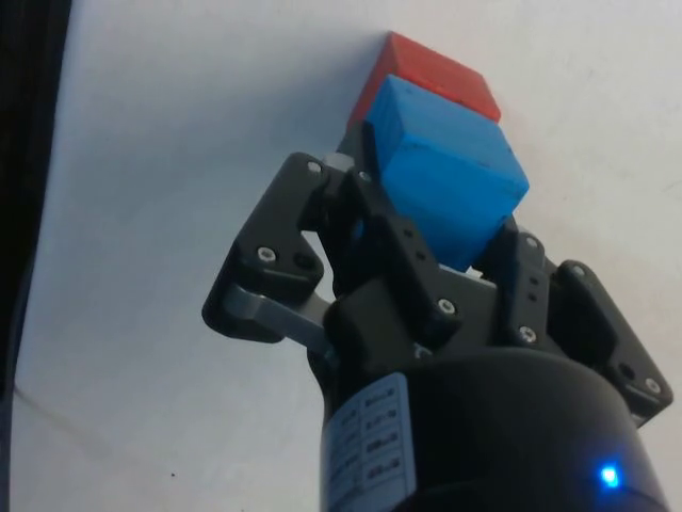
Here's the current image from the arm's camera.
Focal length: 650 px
[INFO] further back: the blue cube at (449, 176) or the red cube at (436, 75): red cube
[INFO] the spot at (87, 347) distance from lens (centimetres): 41
[INFO] the spot at (129, 413) depth estimate (centimetres): 45
[INFO] Euclidean the blue cube at (449, 176)–the spot at (137, 192) (centimetres): 20
